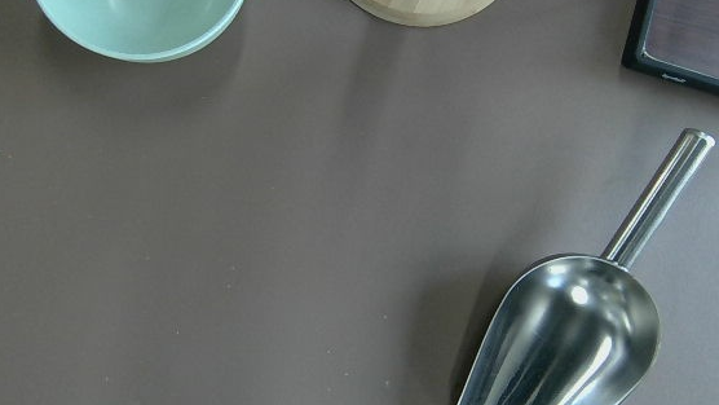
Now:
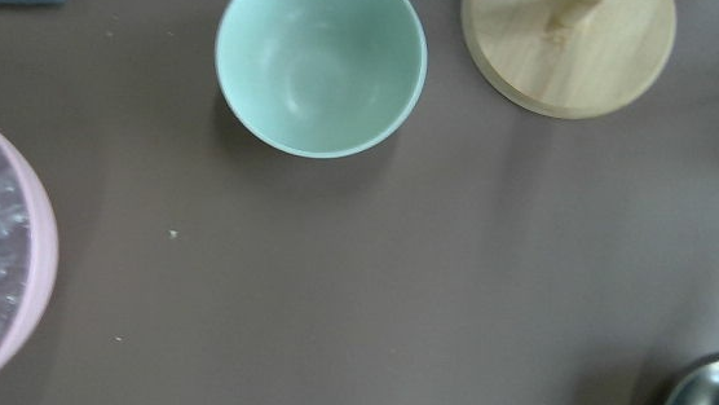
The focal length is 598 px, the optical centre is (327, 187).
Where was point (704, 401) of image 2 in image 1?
[540, 305]
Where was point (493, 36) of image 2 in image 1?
out of view
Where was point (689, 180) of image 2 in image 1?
[539, 89]
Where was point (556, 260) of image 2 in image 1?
[404, 172]
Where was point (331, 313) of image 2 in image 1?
[172, 231]
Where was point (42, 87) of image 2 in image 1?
out of view
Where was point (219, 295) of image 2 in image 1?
[51, 215]
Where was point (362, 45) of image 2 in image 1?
out of view
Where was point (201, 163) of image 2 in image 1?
[29, 74]
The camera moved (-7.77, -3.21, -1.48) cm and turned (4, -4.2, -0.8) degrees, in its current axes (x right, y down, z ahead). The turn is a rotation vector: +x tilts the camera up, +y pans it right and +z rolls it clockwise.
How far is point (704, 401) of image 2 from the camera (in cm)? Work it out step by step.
In image 1: (540, 305)
Lens distortion: small
Without the rotation = (540, 305) rotated by (-4, 4.2, 0.8) degrees = (593, 357)
Shift in x = 593 − 704 = -111 px
Pixels from centre = 593 − 327 = 266 px
Depth = (focal length × move right − pixels from centre × move ahead) ÷ shift = (598 × (-7.77) − 266 × (-1.48)) ÷ (-111) = (-4646.46 − (-393.68)) ÷ (-111) = -4252.78 ÷ (-111) = 38.3 cm
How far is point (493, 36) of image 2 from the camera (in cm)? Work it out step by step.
In image 1: out of view, so can't triangulate
Estimated depth ≈ 43.0 cm
